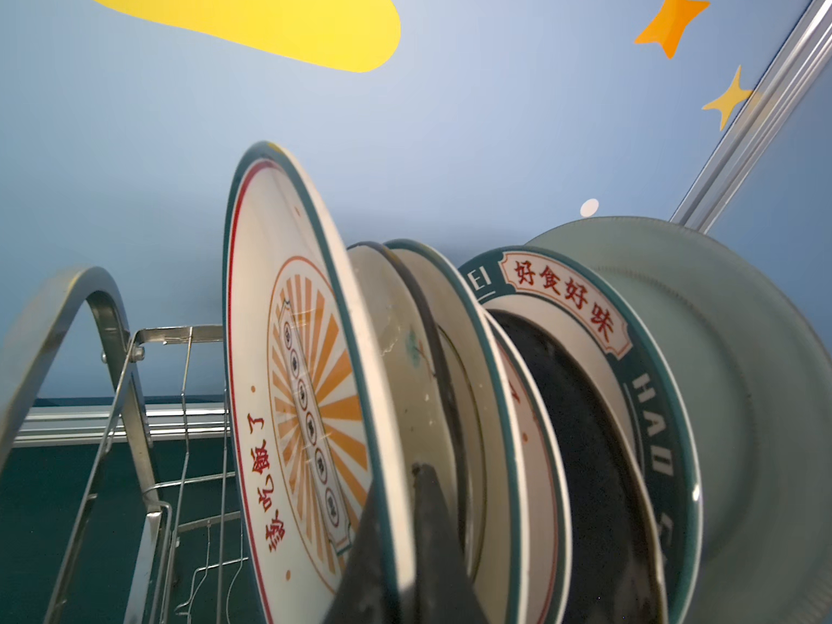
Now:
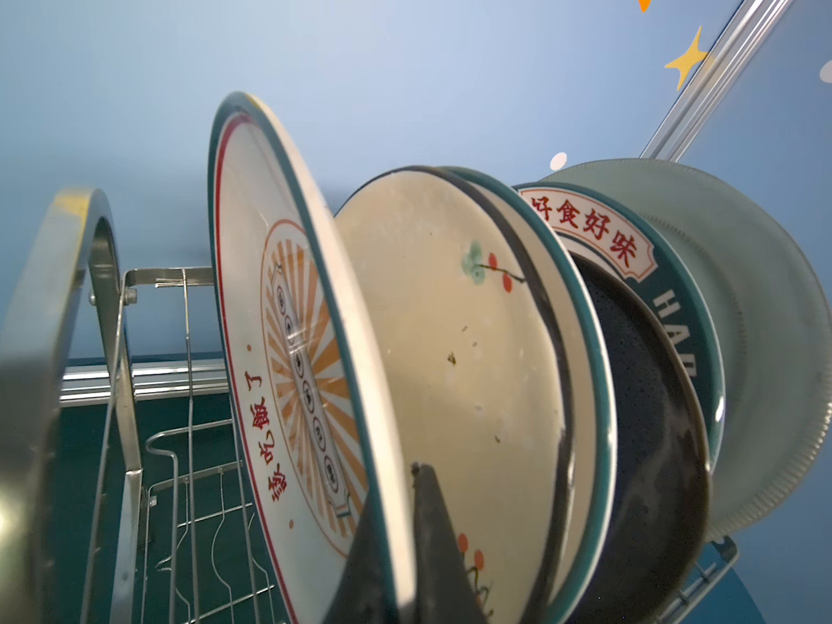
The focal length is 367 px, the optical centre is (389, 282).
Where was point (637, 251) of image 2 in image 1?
[614, 327]
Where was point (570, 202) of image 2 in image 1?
[551, 269]
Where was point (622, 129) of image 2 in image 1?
[658, 172]
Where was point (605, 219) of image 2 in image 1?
[583, 289]
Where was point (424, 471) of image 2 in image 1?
on the gripper
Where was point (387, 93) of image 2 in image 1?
[401, 153]
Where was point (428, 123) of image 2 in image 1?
[443, 178]
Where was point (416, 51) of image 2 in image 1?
[427, 114]
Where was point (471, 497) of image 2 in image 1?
hidden
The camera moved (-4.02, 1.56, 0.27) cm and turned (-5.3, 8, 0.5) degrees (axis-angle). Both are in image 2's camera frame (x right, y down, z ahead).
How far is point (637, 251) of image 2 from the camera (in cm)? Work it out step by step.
Match in image 1: (614, 327)
Lens distortion: small
Corrected for the turn = (614, 327) rotated by (5.3, -8, -0.5) degrees = (548, 289)
Disparity in x = 548 - 637 = -89 px
Pixels from centre = 548 - 389 = 159 px
Depth = (focal length * move right - pixels from centre * move ahead) / disparity = (367 * (-4.02) - 159 * 0.27) / (-89) = (-1475.34 - 42.93) / (-89) = -1518.27 / (-89) = 17.1 cm
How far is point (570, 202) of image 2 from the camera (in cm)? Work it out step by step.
Match in image 1: (551, 269)
Lens distortion: small
Corrected for the turn = (551, 269) rotated by (5.3, -8, -0.5) degrees = (494, 235)
Disparity in x = 494 - 570 = -76 px
Pixels from centre = 494 - 389 = 105 px
Depth = (focal length * move right - pixels from centre * move ahead) / disparity = (367 * (-4.02) - 105 * 0.27) / (-76) = (-1475.34 - 28.35) / (-76) = -1503.69 / (-76) = 19.8 cm
